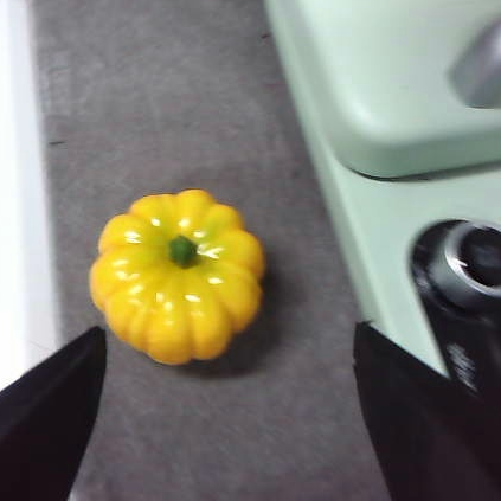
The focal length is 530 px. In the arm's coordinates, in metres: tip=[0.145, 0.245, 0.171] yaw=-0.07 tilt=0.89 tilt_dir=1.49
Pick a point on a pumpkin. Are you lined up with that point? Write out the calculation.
Pumpkin: at (179, 276)
Where the gripper would land if lowered straight down: (220, 434)
Offset right in the picture: about -0.020 m
Offset up in the picture: about 0.057 m
Picture right, in the arm's axes = (cos(yaw), sin(yaw)) = (cos(-0.07), sin(-0.07)) = (0.998, -0.070)
Picture up, in the arm's axes = (-sin(yaw), cos(yaw)) = (0.070, 0.998)
Move = offset right * picture right + offset up * picture up = -0.020 * (0.998, -0.070) + 0.057 * (0.070, 0.998) = (-0.016, 0.058) m
Goal = tip + move = (0.145, 0.245) + (-0.016, 0.058) = (0.129, 0.303) m
Length of the move = sqrt((-0.016)^2 + 0.058^2) = 0.060 m
Lined up (within 0.02 m)? 0.060 >= 0.02, so no
